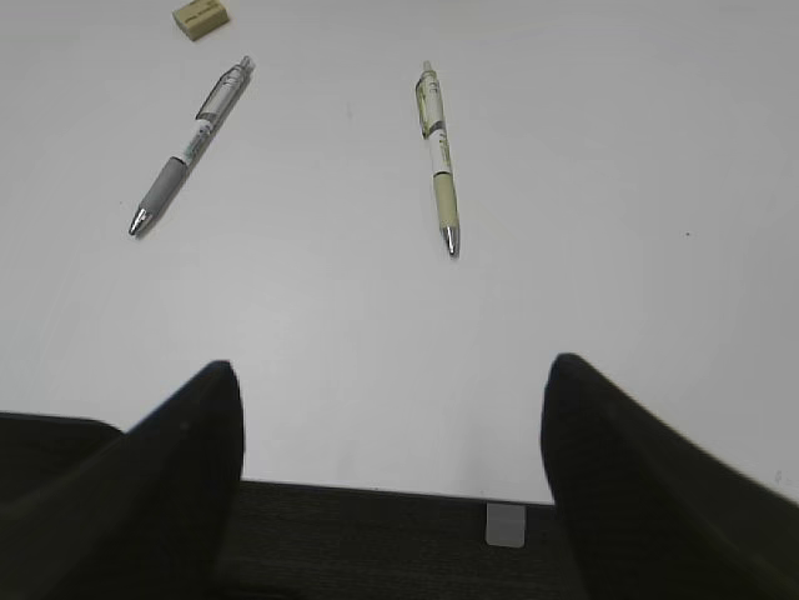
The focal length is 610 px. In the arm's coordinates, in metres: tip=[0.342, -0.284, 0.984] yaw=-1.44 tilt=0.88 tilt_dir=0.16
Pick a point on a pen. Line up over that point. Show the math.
Pen: at (231, 81)
Where the gripper would land: (411, 555)
Gap right in the image ≈ -0.109 m
Gap up in the image ≈ 0.262 m
Image right, in the arm's axes = (cos(yaw), sin(yaw)) = (cos(-1.44), sin(-1.44)) = (0.130, -0.991)
Image up, in the arm's axes = (-sin(yaw), cos(yaw)) = (0.991, 0.130)
Move = gap right × image right + gap up × image up = -0.109 × (0.130, -0.991) + 0.262 × (0.991, 0.130) = (0.245, 0.142) m
Goal = tip + move = (0.342, -0.284) + (0.245, 0.142) = (0.587, -0.142) m
Distance to move = √(0.245² + 0.142²) = 0.283 m
Lined up already (within 0.02 m)? 0.283 ≥ 0.02, so no
